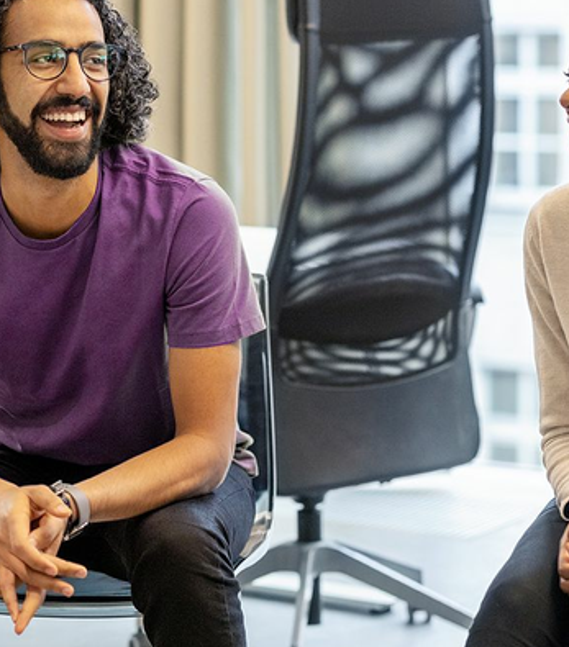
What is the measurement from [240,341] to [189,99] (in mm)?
1849

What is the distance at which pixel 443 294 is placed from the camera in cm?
300

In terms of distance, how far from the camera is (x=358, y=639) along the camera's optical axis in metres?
3.17

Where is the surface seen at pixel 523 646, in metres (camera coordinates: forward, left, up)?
(1.88, -0.24, -0.32)

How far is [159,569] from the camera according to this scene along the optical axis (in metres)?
2.07

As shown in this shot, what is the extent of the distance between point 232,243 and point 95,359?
211 millimetres

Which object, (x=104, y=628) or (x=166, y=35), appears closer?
(x=104, y=628)

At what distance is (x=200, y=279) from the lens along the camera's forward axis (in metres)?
2.22

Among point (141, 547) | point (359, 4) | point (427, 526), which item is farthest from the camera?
point (427, 526)

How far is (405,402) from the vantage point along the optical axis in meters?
2.99

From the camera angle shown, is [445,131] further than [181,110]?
No

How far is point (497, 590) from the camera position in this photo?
1.93 meters

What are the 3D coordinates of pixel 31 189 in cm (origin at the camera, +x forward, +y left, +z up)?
(228, 30, 16)

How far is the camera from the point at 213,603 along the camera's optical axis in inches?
80.6

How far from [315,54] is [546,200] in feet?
2.49

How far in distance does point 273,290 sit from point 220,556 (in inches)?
32.9

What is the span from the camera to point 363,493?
4148 mm

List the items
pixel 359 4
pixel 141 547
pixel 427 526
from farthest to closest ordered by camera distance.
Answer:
pixel 427 526
pixel 359 4
pixel 141 547

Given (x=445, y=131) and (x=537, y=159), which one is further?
(x=537, y=159)

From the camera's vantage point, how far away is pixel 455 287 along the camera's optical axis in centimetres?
301

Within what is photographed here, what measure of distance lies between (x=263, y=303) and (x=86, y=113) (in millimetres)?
497

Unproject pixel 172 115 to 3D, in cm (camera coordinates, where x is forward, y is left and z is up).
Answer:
(416, 24, 45)

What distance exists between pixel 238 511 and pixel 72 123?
1.62 feet
